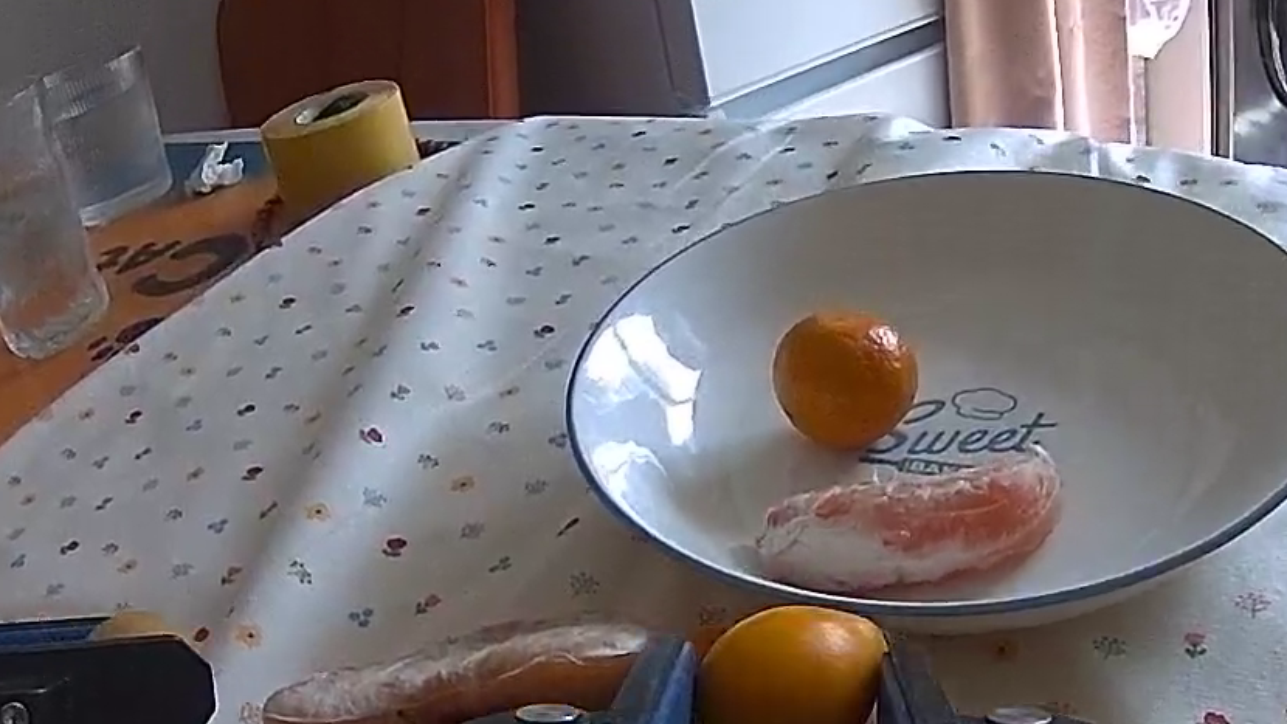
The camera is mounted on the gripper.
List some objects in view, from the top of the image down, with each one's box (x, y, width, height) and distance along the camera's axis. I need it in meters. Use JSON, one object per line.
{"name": "clear drinking glass", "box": [42, 48, 129, 178], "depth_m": 0.619}
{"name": "yellow tape roll", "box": [261, 81, 158, 138], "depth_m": 0.548}

